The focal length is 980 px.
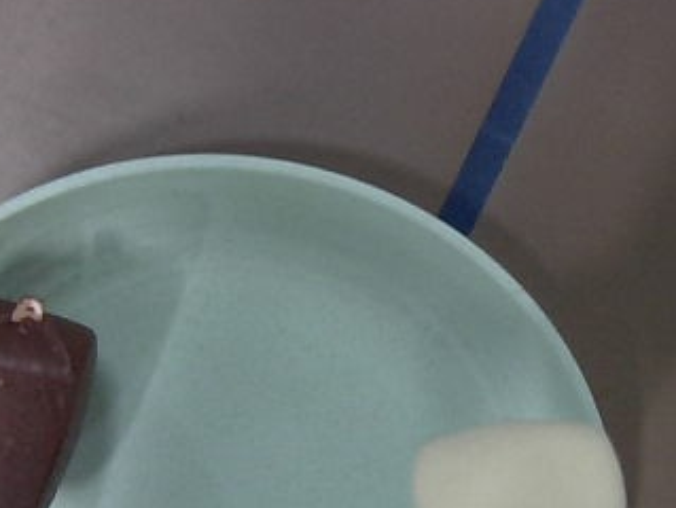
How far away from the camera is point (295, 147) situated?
0.252m

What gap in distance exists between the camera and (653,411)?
26.3cm

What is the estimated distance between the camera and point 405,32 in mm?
246

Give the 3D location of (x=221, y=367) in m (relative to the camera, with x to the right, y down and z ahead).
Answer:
(-0.030, 0.030, 0.261)

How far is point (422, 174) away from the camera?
0.827 ft

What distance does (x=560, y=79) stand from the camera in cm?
24.7

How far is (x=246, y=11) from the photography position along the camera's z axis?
0.806ft

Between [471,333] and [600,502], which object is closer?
[600,502]

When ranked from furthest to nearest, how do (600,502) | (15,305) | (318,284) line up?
1. (318,284)
2. (15,305)
3. (600,502)

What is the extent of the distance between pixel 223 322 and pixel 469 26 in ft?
0.323

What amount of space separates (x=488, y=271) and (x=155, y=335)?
0.089 m

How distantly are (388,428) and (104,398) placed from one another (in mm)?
75

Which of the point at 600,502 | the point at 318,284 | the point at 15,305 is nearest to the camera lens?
the point at 600,502

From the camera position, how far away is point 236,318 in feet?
0.848

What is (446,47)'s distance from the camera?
9.68 inches

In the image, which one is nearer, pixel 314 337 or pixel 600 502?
pixel 600 502

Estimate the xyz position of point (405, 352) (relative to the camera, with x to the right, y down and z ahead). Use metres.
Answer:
(0.018, 0.026, 0.258)

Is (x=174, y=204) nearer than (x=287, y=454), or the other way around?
(x=174, y=204)

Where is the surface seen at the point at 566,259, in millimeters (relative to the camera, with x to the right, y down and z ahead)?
(61, 1, 255)

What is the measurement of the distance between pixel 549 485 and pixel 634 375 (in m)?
0.120

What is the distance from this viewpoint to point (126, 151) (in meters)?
0.253

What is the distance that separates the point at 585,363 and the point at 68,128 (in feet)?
0.481

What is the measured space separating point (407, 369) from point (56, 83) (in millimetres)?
113
